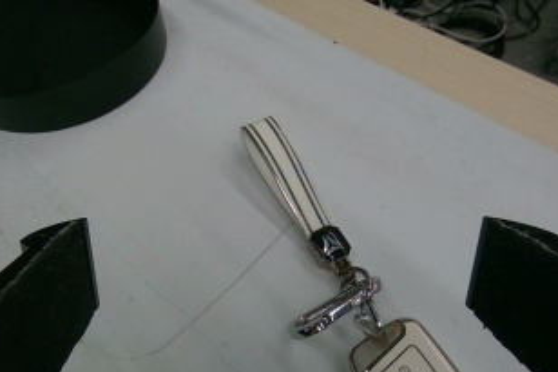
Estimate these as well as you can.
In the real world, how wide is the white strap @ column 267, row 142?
Approximately 0.019 metres.
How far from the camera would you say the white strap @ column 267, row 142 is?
Estimated at 0.203 metres.
